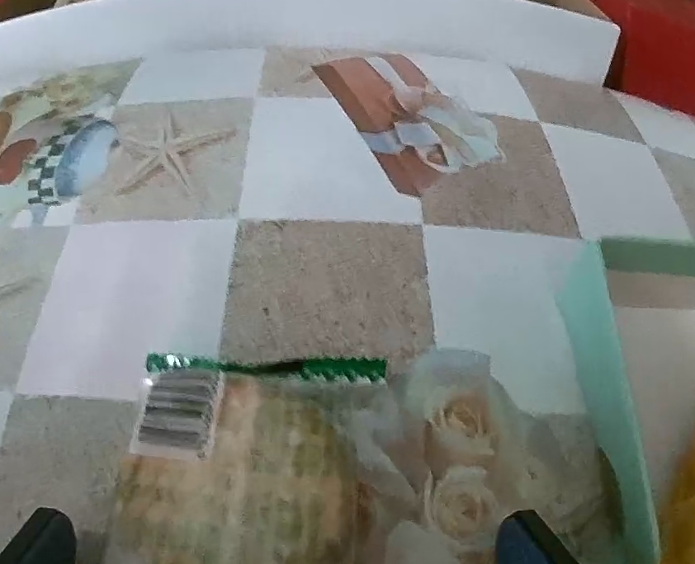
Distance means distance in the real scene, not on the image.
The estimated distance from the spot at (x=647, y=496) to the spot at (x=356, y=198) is 12.6 centimeters.
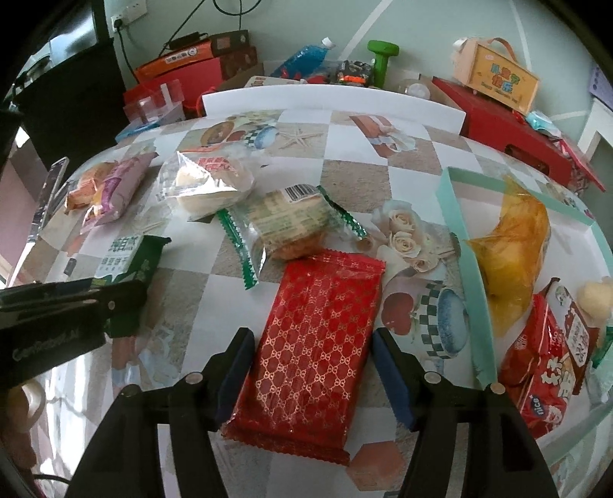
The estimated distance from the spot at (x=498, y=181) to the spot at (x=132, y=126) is 62.7 centimeters.
